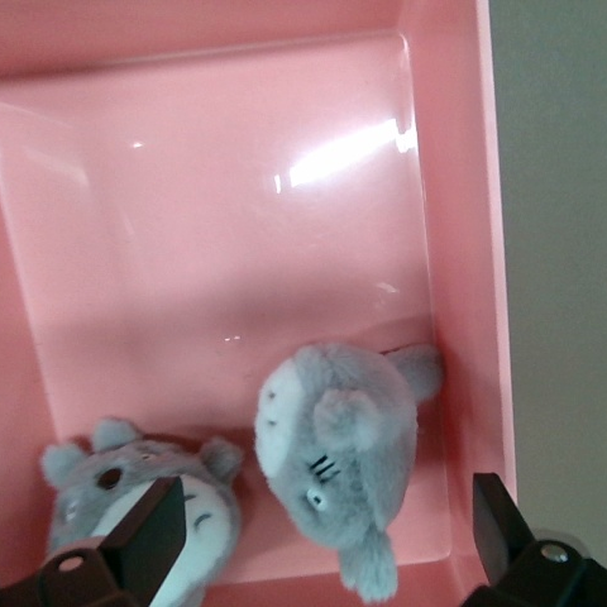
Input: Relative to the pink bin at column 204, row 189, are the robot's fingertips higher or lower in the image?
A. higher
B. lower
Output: B. lower
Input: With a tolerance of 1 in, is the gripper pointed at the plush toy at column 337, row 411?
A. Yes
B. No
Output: A. Yes
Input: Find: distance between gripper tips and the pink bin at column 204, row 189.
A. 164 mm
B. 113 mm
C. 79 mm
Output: A. 164 mm
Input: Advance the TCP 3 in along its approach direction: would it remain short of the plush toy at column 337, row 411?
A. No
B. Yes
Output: A. No
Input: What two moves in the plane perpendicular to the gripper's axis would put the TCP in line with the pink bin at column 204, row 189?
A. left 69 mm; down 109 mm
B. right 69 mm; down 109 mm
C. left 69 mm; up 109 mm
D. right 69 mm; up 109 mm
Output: C. left 69 mm; up 109 mm
